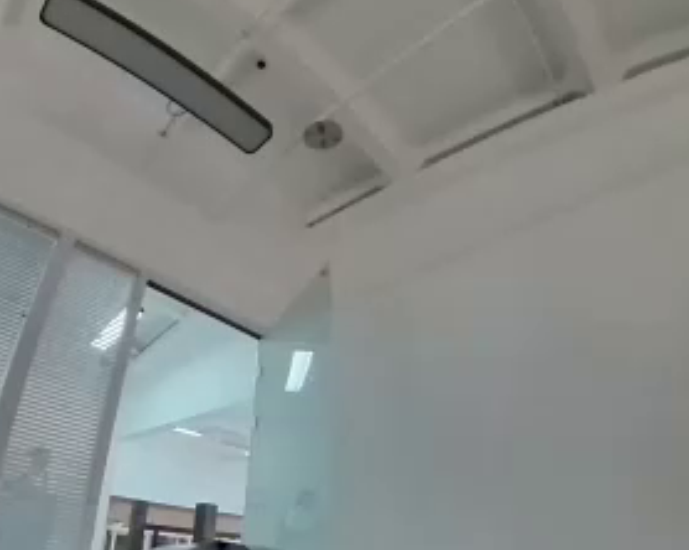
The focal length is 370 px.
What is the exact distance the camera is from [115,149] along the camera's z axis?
2.005 m

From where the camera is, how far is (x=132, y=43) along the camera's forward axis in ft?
4.430

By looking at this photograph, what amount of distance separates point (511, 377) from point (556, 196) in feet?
3.429

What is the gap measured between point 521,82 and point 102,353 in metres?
3.026

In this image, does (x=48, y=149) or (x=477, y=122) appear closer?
(x=48, y=149)

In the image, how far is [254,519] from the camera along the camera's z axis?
165.5 cm

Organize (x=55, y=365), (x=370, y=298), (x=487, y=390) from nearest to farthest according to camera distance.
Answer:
(x=55, y=365)
(x=487, y=390)
(x=370, y=298)

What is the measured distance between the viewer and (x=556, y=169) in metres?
2.195

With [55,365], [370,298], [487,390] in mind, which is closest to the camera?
[55,365]

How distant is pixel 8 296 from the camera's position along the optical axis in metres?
1.177

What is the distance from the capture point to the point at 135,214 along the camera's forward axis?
75.88 inches

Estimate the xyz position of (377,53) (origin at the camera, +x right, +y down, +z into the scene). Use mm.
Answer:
(260, -1393, 2350)

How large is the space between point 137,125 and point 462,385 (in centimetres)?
250.3

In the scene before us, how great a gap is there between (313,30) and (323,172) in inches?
45.60

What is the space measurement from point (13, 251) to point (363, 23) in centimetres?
228.6

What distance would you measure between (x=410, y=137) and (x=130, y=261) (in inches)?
84.97

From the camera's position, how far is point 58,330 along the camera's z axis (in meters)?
1.307

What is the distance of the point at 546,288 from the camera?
6.004 feet

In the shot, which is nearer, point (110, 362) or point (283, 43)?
point (110, 362)

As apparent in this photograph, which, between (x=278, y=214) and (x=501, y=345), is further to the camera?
(x=278, y=214)

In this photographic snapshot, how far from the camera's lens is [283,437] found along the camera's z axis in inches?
69.02

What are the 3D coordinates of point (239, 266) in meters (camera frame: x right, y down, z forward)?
(-0.703, -0.073, 2.488)

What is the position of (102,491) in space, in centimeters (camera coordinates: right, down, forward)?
(-98.7, 89.9, 116.0)
